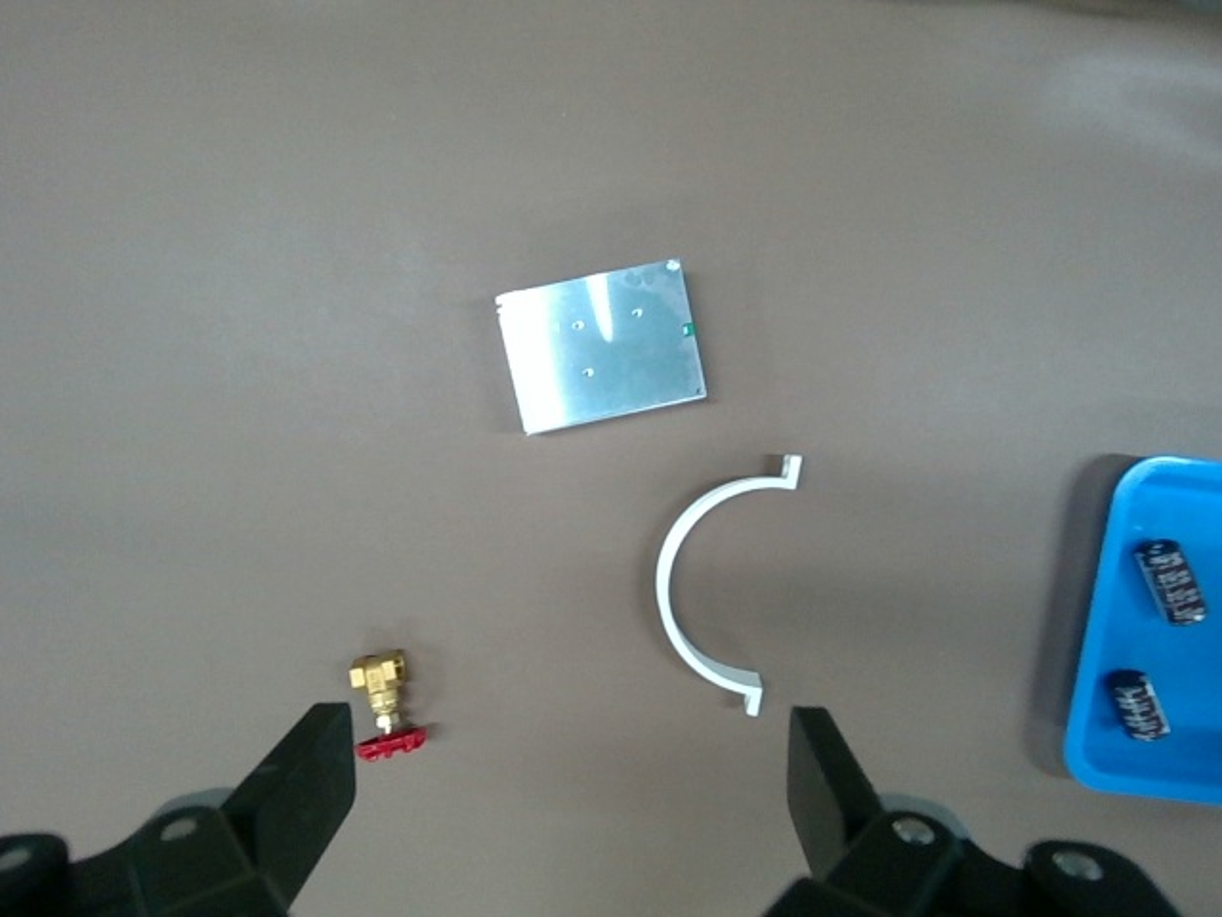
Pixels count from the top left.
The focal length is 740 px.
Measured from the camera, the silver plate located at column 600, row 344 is 51.6 centimetres away.
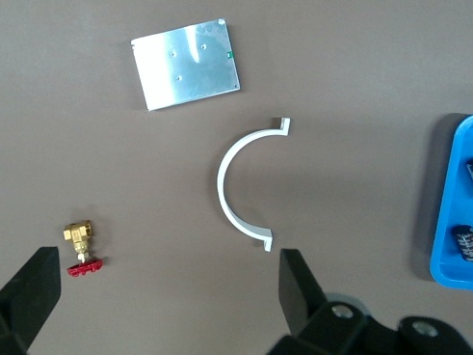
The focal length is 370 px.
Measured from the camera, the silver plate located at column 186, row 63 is 50.8 centimetres away.
